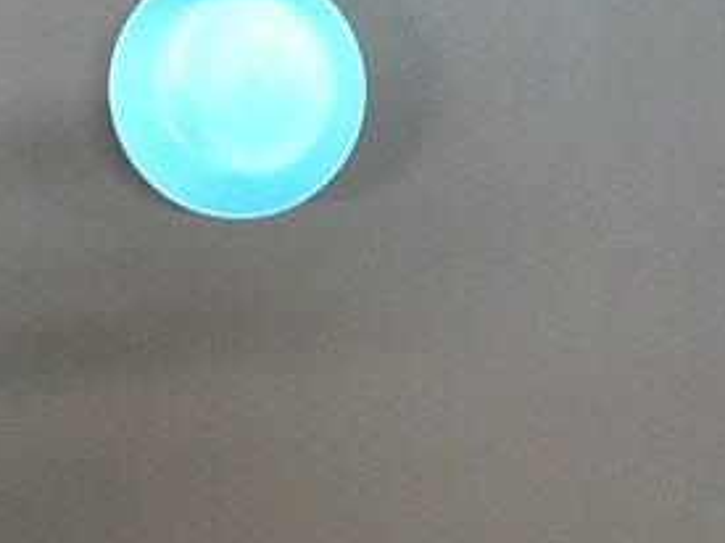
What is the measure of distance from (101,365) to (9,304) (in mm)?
59

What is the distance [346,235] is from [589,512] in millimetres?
209

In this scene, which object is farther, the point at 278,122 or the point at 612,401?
the point at 612,401

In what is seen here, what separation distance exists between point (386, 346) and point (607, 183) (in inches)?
5.62

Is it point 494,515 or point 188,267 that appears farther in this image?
point 494,515

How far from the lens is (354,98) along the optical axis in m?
0.485

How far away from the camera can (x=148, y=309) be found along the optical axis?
542 millimetres

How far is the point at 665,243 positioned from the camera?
544 millimetres

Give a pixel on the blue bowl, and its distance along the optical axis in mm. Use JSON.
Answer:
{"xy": [235, 90], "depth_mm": 512}

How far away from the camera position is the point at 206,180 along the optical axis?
511 mm

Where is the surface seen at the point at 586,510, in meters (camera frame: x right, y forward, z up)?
(0.124, 0.581, -0.133)

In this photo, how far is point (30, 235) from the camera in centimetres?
52.9

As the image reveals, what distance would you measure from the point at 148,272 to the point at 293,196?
10.1 cm

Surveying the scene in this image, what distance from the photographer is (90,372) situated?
0.549 metres

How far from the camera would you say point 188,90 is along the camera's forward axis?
51.0 centimetres

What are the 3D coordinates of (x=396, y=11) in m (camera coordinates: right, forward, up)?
(0.016, 0.509, 0.129)

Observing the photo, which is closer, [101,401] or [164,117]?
[164,117]

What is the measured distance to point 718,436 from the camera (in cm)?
57.3
